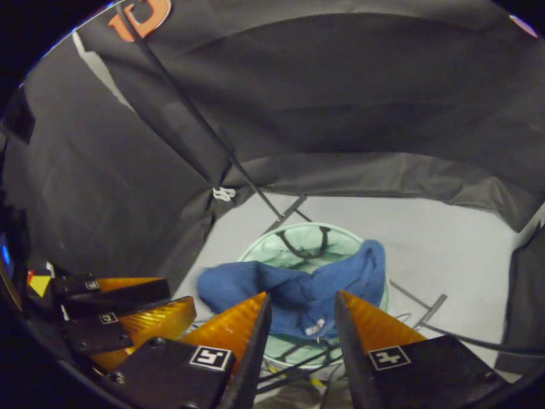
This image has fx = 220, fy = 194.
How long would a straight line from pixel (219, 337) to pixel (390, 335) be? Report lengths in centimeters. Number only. 8.5
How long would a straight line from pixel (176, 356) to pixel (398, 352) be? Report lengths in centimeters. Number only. 9.0
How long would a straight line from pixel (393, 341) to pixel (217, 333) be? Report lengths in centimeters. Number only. 8.8
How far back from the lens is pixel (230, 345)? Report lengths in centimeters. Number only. 8.2
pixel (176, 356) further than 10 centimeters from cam no
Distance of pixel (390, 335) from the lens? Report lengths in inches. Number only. 2.9
